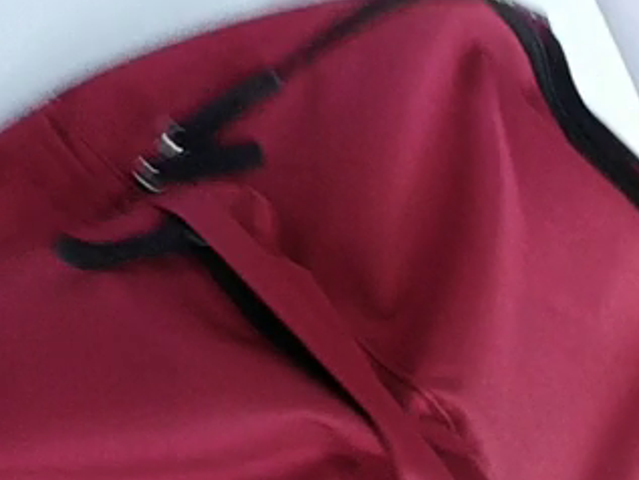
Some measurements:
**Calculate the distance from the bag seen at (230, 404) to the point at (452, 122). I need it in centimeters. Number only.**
14.9

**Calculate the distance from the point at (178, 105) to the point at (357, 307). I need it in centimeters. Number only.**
11.5

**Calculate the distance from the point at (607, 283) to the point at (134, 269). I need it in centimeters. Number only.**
19.5

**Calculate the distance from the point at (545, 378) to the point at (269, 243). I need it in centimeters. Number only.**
11.7

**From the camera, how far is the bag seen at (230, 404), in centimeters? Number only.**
17.7

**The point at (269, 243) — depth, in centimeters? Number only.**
23.3

